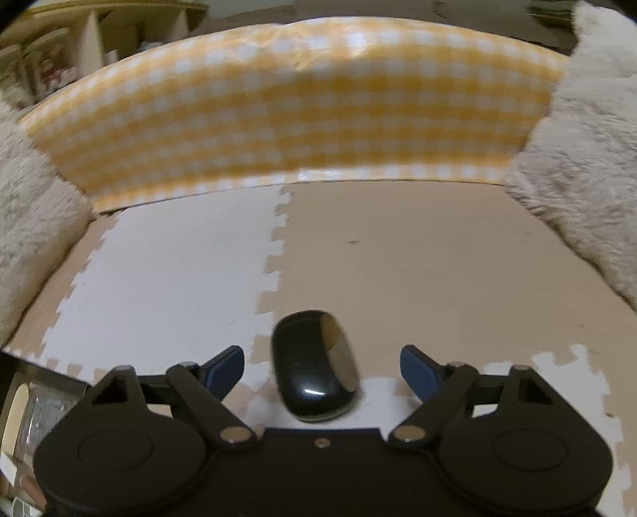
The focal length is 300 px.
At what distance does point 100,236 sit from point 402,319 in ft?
1.45

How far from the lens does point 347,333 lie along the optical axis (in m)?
0.23

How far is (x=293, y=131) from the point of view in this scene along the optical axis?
1.111 ft

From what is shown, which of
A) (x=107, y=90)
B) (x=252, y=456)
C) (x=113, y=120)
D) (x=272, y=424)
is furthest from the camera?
(x=113, y=120)

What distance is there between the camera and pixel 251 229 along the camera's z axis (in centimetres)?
33.0

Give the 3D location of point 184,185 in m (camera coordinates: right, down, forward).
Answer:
(-0.215, -0.139, 0.405)

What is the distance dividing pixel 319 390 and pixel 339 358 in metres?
0.03

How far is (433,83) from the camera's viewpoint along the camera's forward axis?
27.4 cm

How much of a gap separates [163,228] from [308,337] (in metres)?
0.28

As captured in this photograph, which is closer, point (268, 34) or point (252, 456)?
point (252, 456)

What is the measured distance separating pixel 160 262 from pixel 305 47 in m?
0.29

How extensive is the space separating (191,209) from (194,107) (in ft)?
0.47

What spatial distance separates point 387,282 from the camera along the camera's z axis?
26.0cm

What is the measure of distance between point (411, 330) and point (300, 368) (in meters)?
0.10

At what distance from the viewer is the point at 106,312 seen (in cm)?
25.6

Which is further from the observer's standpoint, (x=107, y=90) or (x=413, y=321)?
(x=107, y=90)

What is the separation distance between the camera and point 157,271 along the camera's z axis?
295 millimetres

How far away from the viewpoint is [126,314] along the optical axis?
0.828 ft

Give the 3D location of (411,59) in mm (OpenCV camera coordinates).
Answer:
(95, -238, 251)

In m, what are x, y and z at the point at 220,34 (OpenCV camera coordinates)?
(-0.122, -0.283, 0.246)

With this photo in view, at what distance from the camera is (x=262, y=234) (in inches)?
12.68

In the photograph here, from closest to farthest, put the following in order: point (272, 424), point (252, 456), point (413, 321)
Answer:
point (252, 456) → point (272, 424) → point (413, 321)
